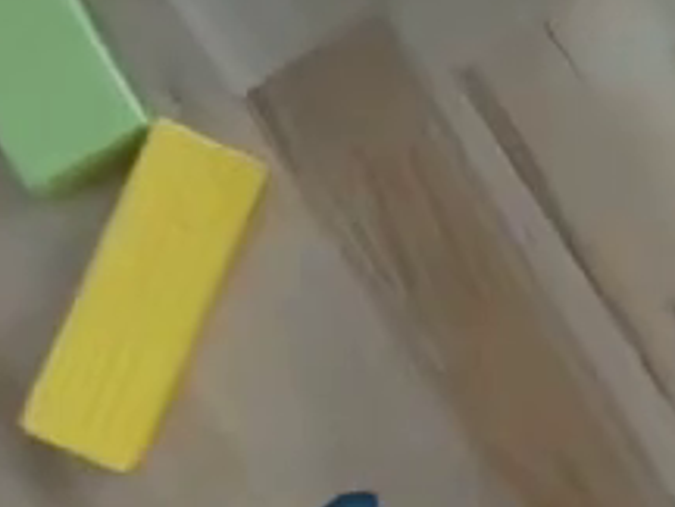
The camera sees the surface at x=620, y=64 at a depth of 0.237 m.
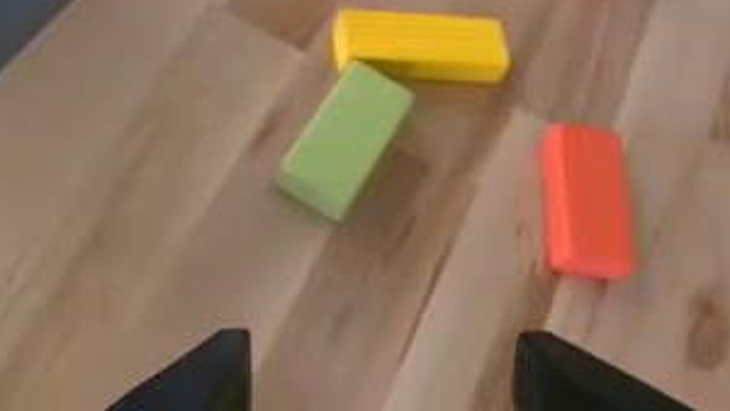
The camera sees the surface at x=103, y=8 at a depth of 0.306 m.
